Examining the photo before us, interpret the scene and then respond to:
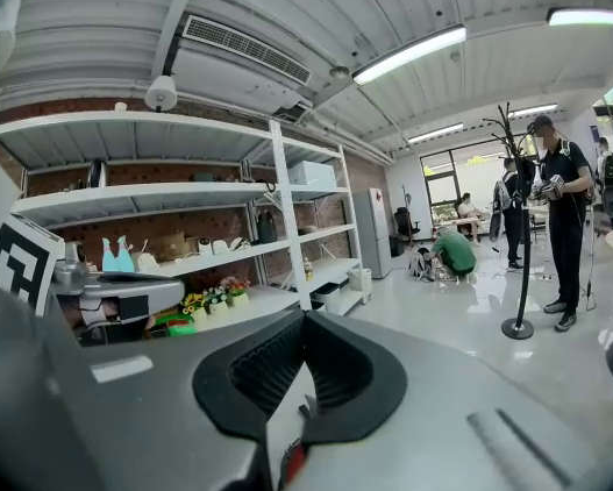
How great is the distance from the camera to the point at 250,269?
166.6 centimetres

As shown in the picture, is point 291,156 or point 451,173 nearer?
point 291,156

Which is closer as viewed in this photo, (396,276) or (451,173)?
(396,276)

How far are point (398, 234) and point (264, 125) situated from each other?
396.3 cm

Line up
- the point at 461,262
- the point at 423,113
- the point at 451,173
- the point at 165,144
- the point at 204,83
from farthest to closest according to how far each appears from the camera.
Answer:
the point at 451,173, the point at 423,113, the point at 461,262, the point at 204,83, the point at 165,144

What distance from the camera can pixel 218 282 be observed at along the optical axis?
143.7cm

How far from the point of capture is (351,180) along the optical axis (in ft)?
10.72

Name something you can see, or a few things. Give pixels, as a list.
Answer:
- vacuum cleaner (292, 464)

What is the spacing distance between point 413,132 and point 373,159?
1.16 meters

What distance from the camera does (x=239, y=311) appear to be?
1101 mm

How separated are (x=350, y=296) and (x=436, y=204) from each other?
4095mm

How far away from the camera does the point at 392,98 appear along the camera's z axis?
2000 mm

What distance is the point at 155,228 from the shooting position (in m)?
1.10

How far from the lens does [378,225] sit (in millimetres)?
2587

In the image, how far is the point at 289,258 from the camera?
202.9 cm

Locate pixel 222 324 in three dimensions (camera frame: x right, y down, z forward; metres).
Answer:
(-0.489, 0.470, 0.945)

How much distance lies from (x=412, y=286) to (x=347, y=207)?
157.0cm

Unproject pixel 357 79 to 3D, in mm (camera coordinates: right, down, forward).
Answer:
(499, -1577, 1226)
